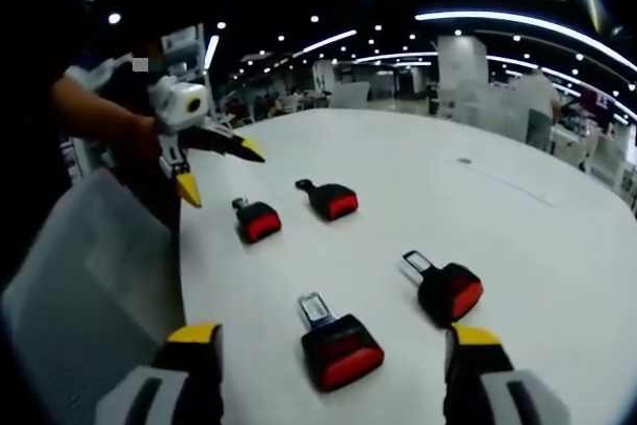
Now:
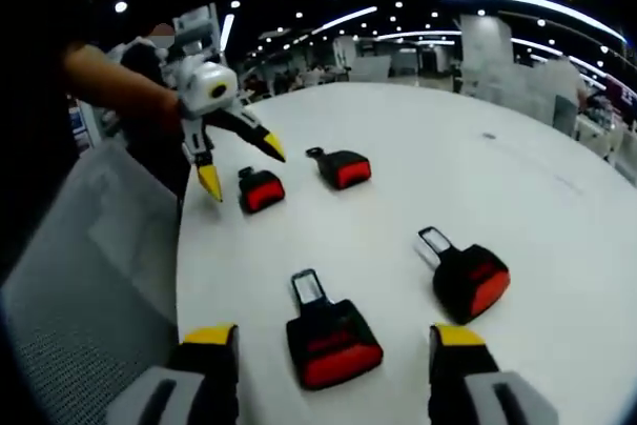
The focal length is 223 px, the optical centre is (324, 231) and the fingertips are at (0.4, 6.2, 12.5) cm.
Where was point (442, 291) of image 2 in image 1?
[425, 303]
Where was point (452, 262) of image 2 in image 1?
[433, 279]
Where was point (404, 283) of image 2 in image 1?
[391, 298]
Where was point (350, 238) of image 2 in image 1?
[344, 263]
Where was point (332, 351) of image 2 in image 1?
[342, 356]
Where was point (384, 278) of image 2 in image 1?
[375, 295]
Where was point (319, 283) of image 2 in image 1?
[323, 303]
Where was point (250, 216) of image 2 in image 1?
[250, 246]
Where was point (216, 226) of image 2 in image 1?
[217, 258]
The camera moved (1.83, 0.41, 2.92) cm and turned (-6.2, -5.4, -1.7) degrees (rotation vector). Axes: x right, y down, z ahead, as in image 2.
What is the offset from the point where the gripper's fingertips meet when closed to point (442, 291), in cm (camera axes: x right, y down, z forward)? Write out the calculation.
Same point in image 1: (425, 303)
Lens distortion: too large to triangulate
Depth ≈ 13.6 cm
Right of the camera ≈ 8.2 cm
Down from the camera ≈ 4.2 cm
From the fingertips = (right, down, depth) - fingertips = (8.2, 4.2, 13.6) - (0.4, 6.2, 12.5) = (7.8, -2.0, 1.1) cm
Between the fingers? no
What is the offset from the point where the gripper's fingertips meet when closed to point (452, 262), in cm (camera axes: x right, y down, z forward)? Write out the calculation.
Same point in image 1: (433, 279)
Lens distortion: too large to triangulate
Depth ≈ 13.6 cm
Right of the camera ≈ 8.9 cm
Down from the camera ≈ 2.2 cm
From the fingertips = (right, down, depth) - fingertips = (8.9, 2.2, 13.6) - (0.4, 6.2, 12.5) = (8.5, -4.0, 1.1) cm
Between the fingers? no
